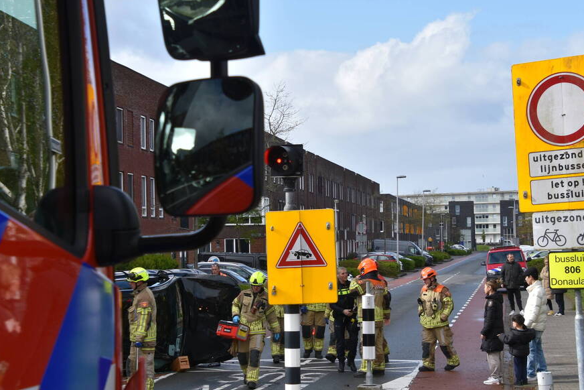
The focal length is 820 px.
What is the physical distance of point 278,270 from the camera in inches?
325

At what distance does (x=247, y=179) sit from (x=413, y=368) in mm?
12771

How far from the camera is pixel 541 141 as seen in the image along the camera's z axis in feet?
20.5

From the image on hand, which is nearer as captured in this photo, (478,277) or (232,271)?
(232,271)

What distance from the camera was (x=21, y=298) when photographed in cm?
152

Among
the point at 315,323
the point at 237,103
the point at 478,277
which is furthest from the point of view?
the point at 478,277

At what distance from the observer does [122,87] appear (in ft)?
17.2

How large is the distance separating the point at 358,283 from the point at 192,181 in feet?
39.4

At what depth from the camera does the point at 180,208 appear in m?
1.83

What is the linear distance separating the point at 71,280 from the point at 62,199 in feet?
0.71

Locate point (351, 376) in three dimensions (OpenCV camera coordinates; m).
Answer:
(0.94, 2.88, 13.02)

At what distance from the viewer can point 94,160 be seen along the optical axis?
2033 mm

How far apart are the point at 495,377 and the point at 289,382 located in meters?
5.96

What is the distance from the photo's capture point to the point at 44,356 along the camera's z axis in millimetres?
1578

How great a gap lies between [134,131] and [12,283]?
7.98 m

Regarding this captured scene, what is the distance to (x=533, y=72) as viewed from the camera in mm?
6346

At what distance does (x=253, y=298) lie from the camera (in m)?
12.5

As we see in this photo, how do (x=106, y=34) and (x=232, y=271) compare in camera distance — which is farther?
(x=232, y=271)

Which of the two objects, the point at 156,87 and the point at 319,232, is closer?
the point at 156,87

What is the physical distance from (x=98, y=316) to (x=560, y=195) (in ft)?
16.2

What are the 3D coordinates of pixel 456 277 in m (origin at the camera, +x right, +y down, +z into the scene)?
(10.90, 5.44, 54.68)

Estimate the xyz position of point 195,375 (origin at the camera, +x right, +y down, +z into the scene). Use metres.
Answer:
(-1.57, 2.93, 13.30)

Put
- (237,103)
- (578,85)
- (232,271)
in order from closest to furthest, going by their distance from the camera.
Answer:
(237,103)
(578,85)
(232,271)
